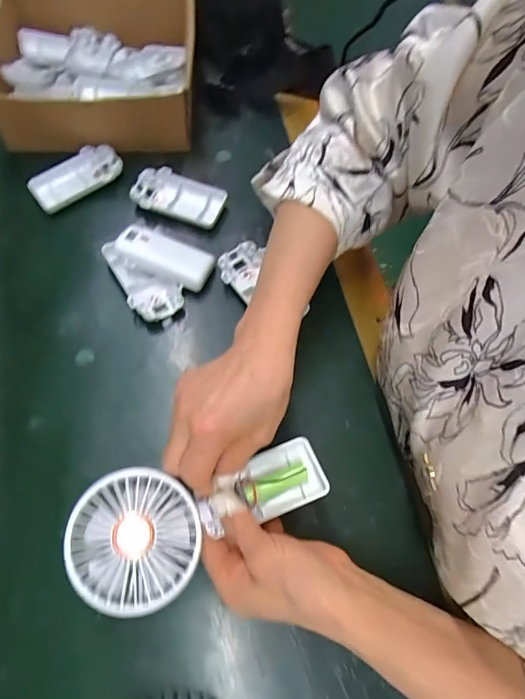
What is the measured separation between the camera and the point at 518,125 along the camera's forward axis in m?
0.230

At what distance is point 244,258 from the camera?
1.330ft

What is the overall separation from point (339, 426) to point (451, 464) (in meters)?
0.110

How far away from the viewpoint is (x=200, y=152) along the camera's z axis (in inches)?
18.99

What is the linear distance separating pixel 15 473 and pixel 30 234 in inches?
9.50

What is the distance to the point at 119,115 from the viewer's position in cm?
41.5

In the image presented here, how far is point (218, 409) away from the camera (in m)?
0.243

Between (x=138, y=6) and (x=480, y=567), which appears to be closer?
(x=480, y=567)

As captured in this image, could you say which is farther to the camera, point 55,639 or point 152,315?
point 152,315

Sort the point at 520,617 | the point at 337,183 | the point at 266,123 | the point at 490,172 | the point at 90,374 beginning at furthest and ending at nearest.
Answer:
1. the point at 266,123
2. the point at 90,374
3. the point at 337,183
4. the point at 490,172
5. the point at 520,617

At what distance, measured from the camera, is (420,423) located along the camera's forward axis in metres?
0.280

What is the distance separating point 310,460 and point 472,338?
0.134 metres

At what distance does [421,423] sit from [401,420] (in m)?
0.033

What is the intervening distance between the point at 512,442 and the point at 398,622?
0.397 feet

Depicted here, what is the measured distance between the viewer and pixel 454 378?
0.256 m

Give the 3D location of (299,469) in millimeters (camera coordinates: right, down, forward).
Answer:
(24, 91, 293)

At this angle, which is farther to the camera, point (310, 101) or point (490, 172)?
point (310, 101)

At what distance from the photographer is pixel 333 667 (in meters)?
0.274

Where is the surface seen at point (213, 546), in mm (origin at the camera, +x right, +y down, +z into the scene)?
(-37, 141, 269)

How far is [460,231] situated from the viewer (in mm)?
263

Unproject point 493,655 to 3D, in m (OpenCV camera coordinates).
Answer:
(0.132, 0.180, 0.235)

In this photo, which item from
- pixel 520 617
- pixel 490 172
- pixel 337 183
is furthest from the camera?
pixel 337 183

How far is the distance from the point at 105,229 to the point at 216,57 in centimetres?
23.3
